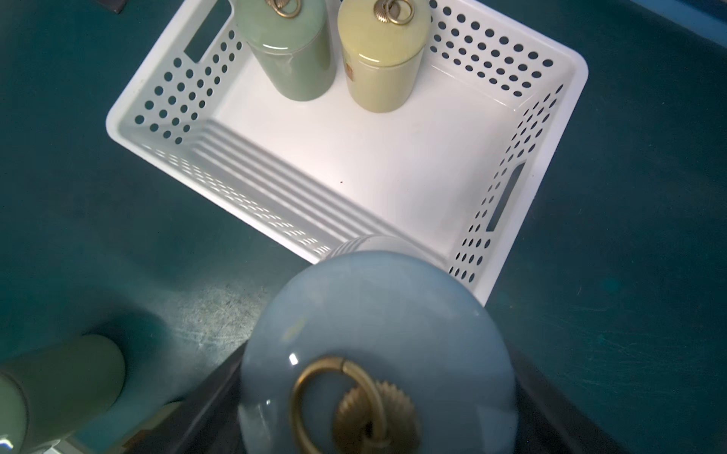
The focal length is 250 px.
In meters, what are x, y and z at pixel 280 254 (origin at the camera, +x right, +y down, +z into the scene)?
(-0.091, 0.038, 0.284)

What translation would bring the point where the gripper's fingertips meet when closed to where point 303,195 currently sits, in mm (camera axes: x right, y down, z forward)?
(-68, -75, 192)

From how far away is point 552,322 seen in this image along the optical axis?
0.907 ft

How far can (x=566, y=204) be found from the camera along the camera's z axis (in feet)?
0.947

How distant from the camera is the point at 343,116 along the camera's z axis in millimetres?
298

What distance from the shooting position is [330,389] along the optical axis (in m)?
0.066

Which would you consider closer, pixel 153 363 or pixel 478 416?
pixel 478 416

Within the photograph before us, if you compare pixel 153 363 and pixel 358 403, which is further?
pixel 153 363

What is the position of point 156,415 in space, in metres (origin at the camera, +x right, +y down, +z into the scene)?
(-0.199, 0.178, 0.245)

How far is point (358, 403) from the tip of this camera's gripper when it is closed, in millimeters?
35

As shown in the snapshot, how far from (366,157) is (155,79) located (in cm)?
20.2

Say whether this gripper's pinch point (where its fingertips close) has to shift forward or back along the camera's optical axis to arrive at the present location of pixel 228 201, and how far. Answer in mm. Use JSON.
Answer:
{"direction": "forward", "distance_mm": 110}

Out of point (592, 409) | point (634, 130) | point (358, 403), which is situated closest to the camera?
point (358, 403)

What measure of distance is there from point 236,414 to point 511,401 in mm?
79

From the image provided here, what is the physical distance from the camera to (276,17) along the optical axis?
0.211 metres

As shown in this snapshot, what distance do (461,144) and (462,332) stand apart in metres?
0.264

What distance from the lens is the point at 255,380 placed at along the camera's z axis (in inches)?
2.72

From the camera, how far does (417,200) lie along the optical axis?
28.9cm

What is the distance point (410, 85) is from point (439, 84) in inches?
2.26

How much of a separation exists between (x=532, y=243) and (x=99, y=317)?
0.479 metres

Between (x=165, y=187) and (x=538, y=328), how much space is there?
17.29 inches

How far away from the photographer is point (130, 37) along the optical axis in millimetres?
307

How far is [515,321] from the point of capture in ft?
0.906

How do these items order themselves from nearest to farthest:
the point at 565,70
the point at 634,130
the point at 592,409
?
1. the point at 565,70
2. the point at 592,409
3. the point at 634,130

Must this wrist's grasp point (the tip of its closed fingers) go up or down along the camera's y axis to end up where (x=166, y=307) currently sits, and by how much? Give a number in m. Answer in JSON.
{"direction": "down", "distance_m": 0.040}

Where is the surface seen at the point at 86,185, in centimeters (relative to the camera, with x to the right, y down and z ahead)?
(-31.4, -3.3, 28.8)

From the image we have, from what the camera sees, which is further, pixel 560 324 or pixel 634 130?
pixel 634 130
